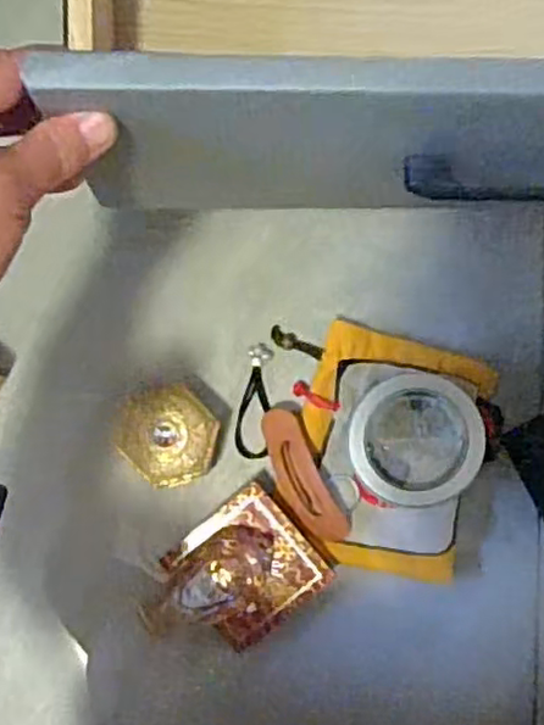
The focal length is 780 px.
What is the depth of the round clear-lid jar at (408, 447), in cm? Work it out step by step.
Edges: (346, 438), (486, 438)
Actual span ≈ 9.4 cm
Span in pixels = 486 - 346 = 140 px
Depth = focal length × actual span / span in pixels = 780 × 9.4 / 140 = 52.4 cm
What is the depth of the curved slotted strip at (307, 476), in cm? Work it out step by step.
Edges: (269, 409), (332, 542)
Actual span ≈ 10.4 cm
Span in pixels = √((332 - 269)² + (542 - 409)²) = 147 px
Depth = focal length × actual span / span in pixels = 780 × 10.4 / 147 = 55.2 cm
